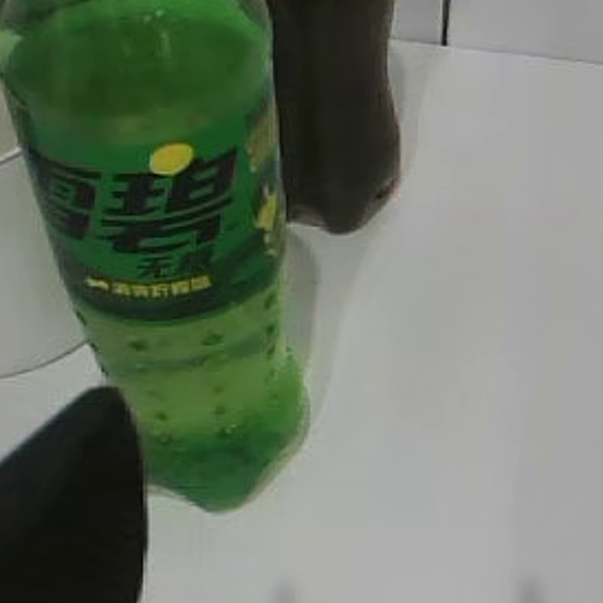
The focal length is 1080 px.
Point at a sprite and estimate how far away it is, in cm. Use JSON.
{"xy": [161, 196], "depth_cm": 23.6}
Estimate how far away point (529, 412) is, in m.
0.36
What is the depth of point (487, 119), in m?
0.47
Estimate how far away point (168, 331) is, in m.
0.27
